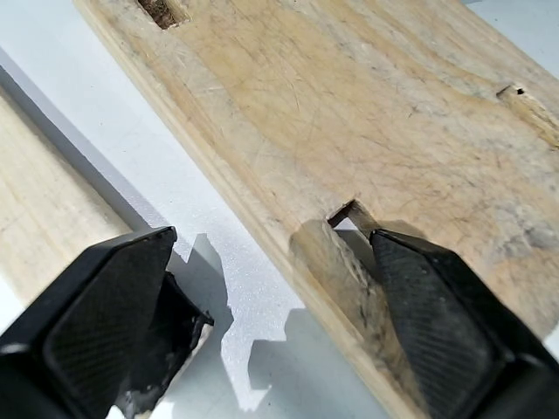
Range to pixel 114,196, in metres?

0.122 metres

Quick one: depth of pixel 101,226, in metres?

0.102 metres

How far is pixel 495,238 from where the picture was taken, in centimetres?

9.6 centimetres

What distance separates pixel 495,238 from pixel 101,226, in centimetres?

14.6 centimetres

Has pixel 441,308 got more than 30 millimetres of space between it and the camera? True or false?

true

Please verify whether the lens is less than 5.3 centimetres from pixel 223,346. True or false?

false

